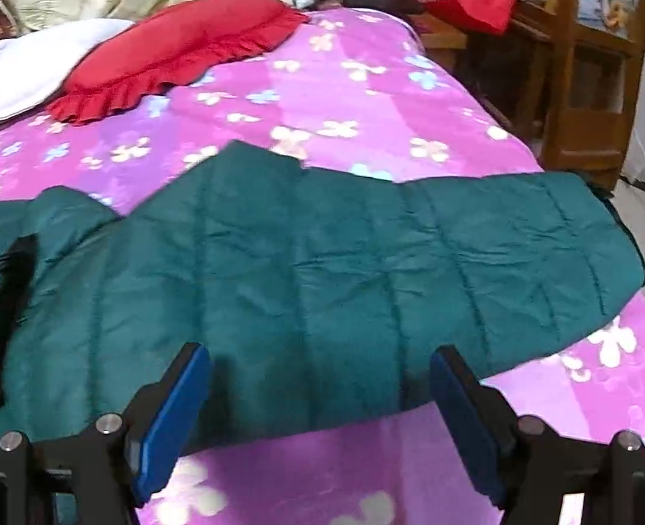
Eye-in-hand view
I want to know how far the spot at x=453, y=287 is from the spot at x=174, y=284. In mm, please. around 139 mm
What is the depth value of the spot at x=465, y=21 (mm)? around 674 mm
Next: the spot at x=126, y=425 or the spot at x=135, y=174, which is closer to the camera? the spot at x=126, y=425
